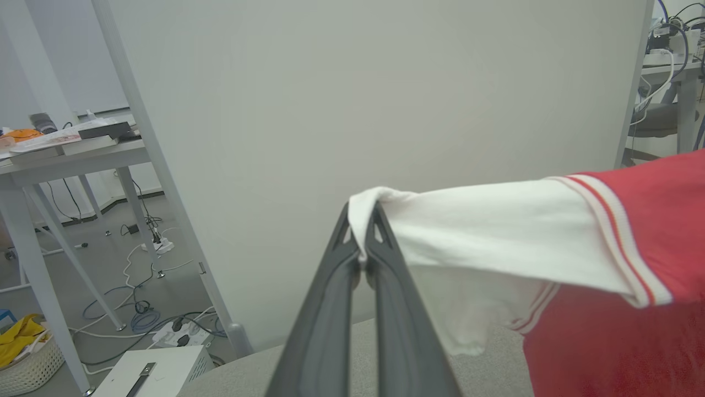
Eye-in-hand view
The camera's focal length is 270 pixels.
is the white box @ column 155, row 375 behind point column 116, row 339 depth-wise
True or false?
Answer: False.
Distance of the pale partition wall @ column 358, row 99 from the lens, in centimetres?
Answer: 56.7 centimetres.
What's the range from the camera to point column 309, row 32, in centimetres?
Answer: It's 50.6 centimetres away.
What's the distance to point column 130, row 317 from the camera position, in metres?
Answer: That's 1.151 metres.
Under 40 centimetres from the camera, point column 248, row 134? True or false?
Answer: False.
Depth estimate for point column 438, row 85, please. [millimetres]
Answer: 588 millimetres from the camera.
